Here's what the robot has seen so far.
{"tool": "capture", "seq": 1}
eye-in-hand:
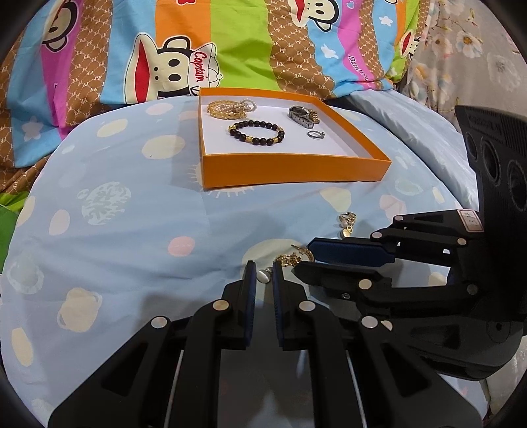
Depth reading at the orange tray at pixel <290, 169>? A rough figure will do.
173 millimetres

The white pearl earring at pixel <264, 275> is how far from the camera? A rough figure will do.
126 millimetres

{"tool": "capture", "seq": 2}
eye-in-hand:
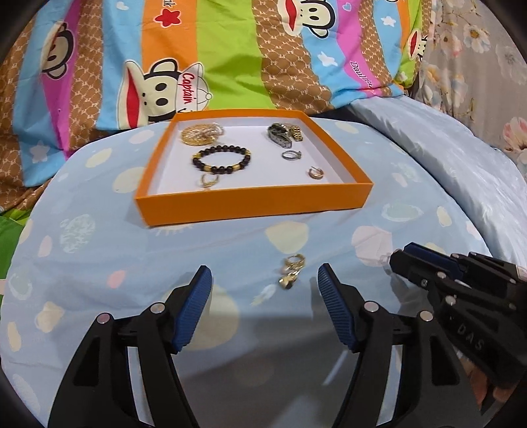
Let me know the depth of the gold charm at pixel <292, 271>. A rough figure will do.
140 millimetres

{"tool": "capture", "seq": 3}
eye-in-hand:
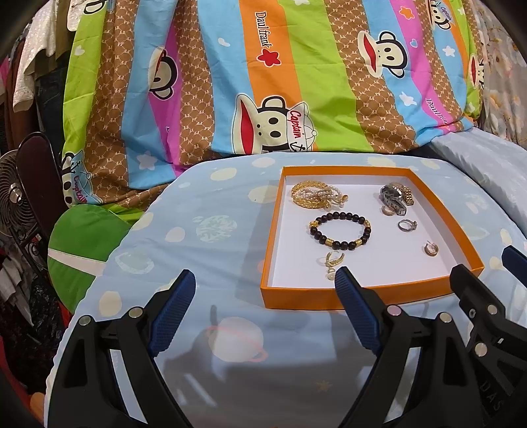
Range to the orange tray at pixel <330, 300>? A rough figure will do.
135 millimetres

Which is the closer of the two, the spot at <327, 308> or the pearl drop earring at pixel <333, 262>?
The spot at <327, 308>

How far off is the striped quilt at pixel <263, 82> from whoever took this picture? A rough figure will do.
455 millimetres

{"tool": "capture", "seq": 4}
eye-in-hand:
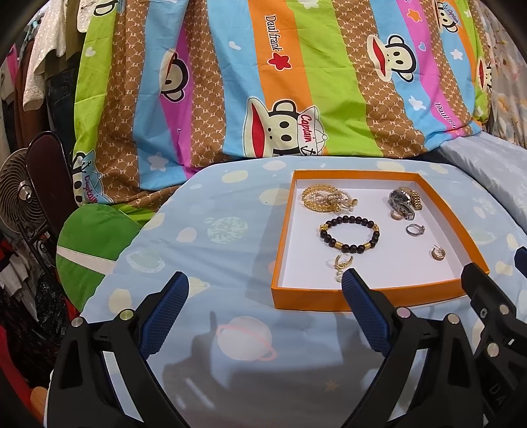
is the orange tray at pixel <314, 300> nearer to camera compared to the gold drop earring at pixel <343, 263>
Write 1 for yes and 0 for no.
1

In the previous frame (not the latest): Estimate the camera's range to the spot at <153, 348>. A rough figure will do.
53 millimetres

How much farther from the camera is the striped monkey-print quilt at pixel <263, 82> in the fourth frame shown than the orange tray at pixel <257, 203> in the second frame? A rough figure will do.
297 millimetres

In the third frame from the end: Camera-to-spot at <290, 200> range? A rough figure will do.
166 millimetres

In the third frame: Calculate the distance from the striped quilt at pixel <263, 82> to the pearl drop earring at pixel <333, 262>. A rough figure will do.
482 millimetres

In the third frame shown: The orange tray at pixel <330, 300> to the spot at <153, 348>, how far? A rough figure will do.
122 millimetres

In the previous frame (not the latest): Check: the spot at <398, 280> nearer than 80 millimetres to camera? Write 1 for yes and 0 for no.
0

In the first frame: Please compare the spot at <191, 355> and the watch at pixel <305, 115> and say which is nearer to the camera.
The spot at <191, 355>

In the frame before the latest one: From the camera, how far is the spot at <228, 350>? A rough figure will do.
127 millimetres

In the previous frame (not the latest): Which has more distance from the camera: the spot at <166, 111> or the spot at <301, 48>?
The spot at <166, 111>

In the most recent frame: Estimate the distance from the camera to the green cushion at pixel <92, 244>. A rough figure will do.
338 millimetres

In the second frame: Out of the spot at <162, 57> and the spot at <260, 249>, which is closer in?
The spot at <260, 249>

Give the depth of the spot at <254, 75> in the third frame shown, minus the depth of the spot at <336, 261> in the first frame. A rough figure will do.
314 millimetres

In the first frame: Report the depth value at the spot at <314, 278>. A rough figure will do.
120 millimetres

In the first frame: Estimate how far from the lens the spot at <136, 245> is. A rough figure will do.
123 millimetres

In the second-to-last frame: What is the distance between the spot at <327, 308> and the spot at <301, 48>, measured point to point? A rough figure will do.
639 millimetres

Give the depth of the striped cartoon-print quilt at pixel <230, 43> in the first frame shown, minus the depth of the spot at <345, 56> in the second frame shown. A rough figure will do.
-117 millimetres

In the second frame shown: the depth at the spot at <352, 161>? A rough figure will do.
201 millimetres

